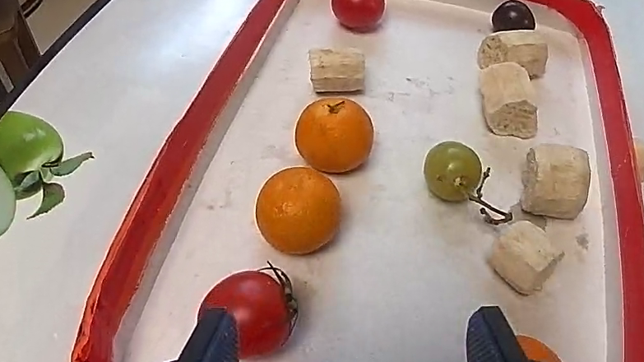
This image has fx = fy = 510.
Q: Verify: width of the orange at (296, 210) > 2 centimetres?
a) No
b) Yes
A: b)
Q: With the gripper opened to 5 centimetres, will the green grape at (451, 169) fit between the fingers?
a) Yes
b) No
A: a)
